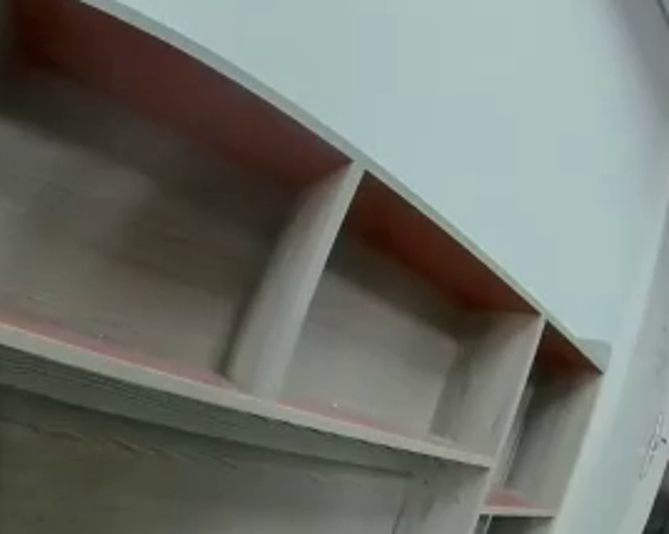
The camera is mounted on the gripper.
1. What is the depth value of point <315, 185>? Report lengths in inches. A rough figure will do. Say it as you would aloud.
fifteen inches
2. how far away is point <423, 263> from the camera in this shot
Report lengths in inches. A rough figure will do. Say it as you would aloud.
nineteen inches
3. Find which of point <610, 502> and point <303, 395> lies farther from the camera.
point <610, 502>
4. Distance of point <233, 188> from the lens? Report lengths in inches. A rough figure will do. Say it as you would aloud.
seventeen inches
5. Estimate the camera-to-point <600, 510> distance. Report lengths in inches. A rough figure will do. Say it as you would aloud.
thirty-six inches
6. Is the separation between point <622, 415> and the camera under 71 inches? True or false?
true
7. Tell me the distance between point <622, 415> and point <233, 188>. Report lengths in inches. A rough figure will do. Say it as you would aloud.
fifty-two inches
